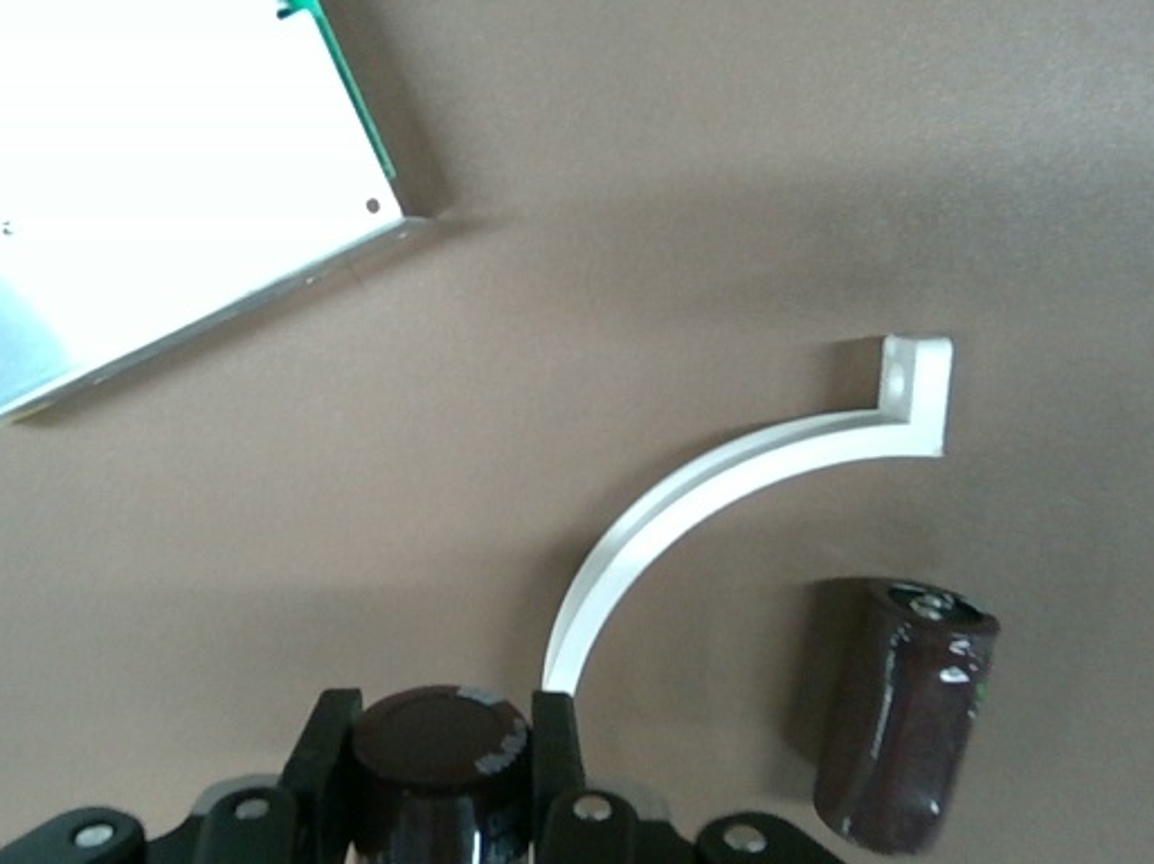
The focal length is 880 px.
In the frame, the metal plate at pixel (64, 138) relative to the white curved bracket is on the left.
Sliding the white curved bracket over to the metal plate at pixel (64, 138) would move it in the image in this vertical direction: up.
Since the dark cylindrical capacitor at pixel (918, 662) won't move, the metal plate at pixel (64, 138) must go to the right in the image to meet it.
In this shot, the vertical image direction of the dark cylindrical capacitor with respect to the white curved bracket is down.
